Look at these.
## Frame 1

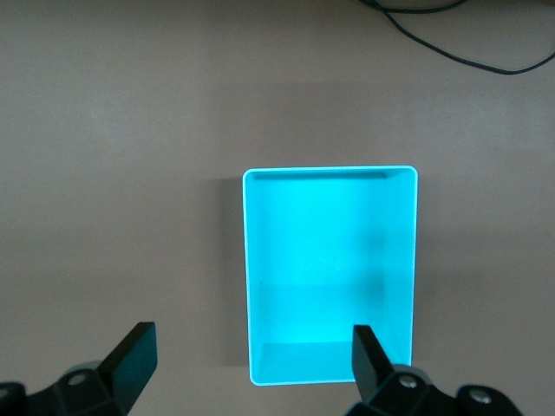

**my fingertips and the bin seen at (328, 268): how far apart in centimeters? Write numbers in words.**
forty-one centimetres

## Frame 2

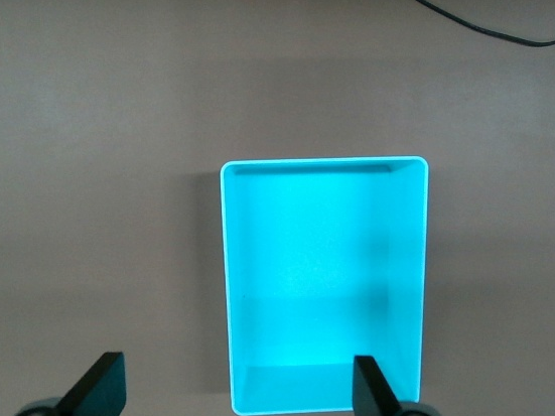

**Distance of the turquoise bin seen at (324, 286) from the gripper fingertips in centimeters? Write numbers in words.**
forty-one centimetres

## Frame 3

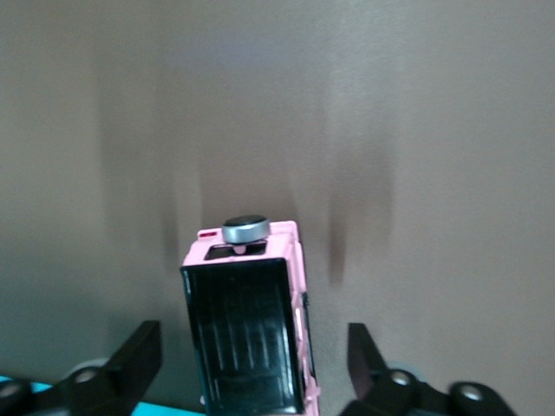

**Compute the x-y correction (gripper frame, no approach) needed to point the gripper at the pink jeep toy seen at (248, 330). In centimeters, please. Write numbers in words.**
left by zero centimetres; up by two centimetres

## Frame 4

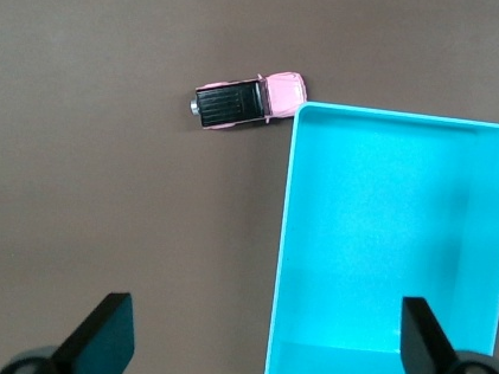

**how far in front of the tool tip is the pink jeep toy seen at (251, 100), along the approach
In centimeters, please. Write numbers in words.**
thirty-seven centimetres

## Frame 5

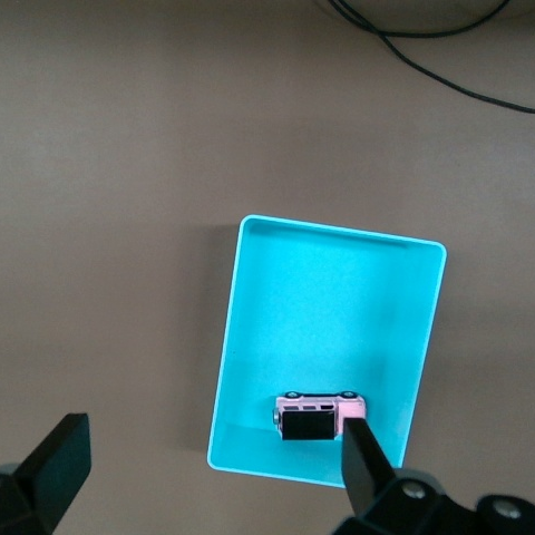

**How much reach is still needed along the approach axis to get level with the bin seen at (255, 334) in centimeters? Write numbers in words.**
forty-four centimetres

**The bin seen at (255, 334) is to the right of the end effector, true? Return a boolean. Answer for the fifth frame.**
true

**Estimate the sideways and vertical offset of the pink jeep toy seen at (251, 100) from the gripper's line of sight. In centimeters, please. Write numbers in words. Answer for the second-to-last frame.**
left by four centimetres; up by six centimetres

